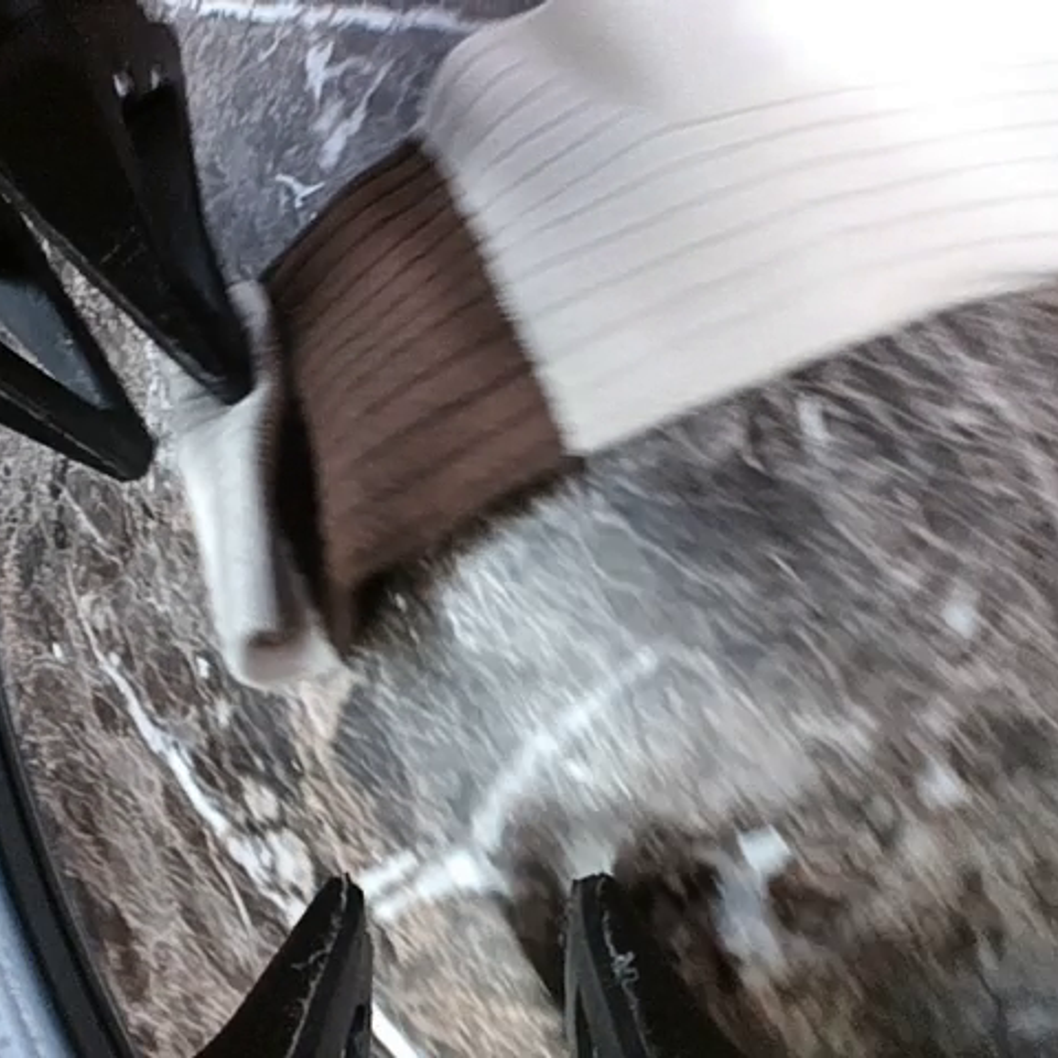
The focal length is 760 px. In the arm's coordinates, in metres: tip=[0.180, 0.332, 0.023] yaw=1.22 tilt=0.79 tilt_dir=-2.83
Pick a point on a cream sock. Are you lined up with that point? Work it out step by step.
Cream sock: at (774, 199)
Spot straight below the gripper: (522, 884)
Gap right in the image: about 0.044 m
Gap up in the image: about 0.097 m
Image right, in the arm's axes = (cos(yaw), sin(yaw)) = (cos(1.22), sin(1.22)) = (0.344, 0.939)
Image up, in the arm's axes = (-sin(yaw), cos(yaw)) = (-0.939, 0.344)
Move = gap right * image right + gap up * image up = 0.044 * (0.344, 0.939) + 0.097 * (-0.939, 0.344) = (-0.076, 0.075) m
New position = tip + move = (0.180, 0.332) + (-0.076, 0.075) = (0.104, 0.407) m
Distance to move = sqrt((-0.076)^2 + 0.075^2) = 0.107 m
Lined up (within 0.02 m)? 0.107 >= 0.02, so no
